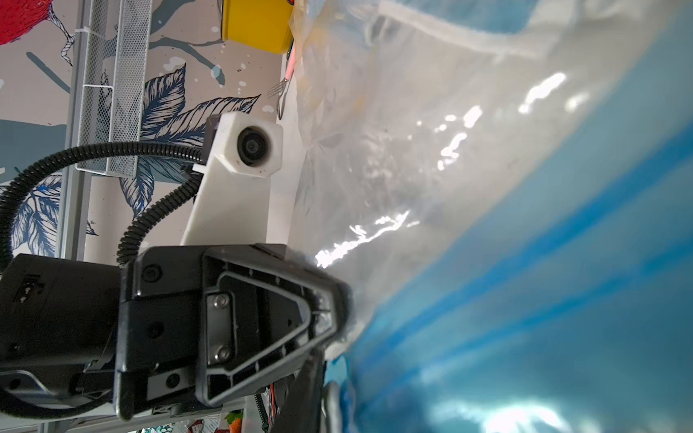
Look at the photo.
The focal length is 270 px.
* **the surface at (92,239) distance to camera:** 58.0 cm
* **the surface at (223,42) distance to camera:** 63.1 cm
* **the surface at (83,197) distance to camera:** 53.1 cm
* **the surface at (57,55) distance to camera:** 52.5 cm
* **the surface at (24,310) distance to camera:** 14.9 cm
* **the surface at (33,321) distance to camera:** 15.0 cm
